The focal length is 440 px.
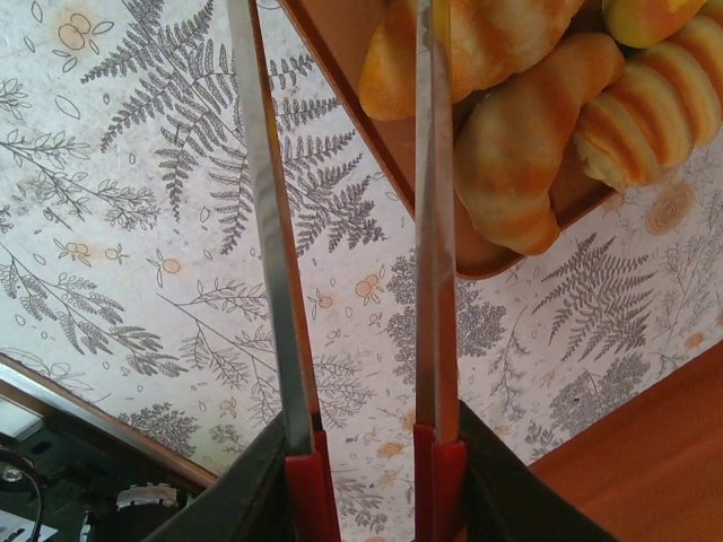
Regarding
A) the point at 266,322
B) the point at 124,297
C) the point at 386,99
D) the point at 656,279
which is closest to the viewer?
the point at 386,99

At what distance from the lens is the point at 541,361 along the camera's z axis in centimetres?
35.7

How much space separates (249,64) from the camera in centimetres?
7.7

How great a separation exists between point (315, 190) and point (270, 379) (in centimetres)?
12.9

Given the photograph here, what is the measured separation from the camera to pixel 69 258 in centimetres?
20.8

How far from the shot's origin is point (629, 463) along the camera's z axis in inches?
17.16

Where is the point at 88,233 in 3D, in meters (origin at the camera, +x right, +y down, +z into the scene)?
(-0.129, -0.020, 0.205)

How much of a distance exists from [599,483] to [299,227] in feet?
1.353

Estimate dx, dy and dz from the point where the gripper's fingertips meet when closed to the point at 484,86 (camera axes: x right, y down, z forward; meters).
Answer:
(0.051, -0.115, 0.096)

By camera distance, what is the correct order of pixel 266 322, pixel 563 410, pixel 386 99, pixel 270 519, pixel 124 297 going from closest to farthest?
pixel 270 519
pixel 386 99
pixel 124 297
pixel 266 322
pixel 563 410

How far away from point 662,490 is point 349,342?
0.354 metres

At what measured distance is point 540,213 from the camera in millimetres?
228

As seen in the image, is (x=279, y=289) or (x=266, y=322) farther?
(x=266, y=322)

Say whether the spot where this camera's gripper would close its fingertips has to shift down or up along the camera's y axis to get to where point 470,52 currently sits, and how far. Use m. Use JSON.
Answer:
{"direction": "up", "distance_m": 0.119}

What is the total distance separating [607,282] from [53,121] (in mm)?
354

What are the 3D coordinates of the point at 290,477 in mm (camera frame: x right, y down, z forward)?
(-12, 32, 70)

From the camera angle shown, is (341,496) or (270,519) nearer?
(270,519)

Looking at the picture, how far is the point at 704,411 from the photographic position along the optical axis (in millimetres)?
434

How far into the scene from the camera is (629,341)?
380 mm

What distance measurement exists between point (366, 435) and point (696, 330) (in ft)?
1.051

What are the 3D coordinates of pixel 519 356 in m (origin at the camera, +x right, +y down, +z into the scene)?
(0.122, 0.064, 0.344)

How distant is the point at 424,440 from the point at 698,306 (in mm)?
420

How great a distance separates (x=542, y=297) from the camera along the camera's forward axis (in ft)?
1.045

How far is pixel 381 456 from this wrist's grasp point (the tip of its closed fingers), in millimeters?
288

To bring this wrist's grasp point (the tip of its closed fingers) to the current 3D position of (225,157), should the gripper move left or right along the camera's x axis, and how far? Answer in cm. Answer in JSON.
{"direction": "left", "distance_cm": 6.6}

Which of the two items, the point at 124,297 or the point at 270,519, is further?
the point at 124,297

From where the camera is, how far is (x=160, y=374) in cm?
25.7
